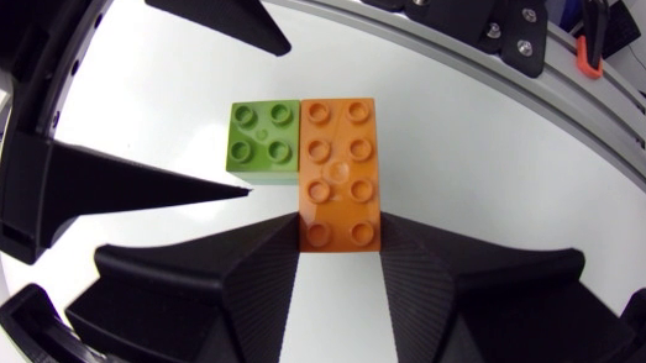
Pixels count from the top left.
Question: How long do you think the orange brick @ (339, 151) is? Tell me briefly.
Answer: 63 mm or so.

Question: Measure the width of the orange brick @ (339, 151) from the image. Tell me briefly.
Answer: Looks like 31 mm.

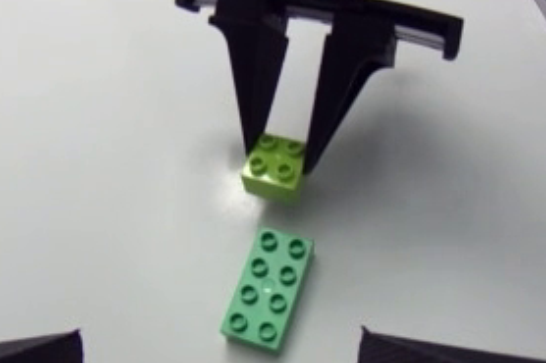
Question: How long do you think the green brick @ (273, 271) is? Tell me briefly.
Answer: 61 mm or so.

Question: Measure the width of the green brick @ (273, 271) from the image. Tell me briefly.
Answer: Looks like 31 mm.

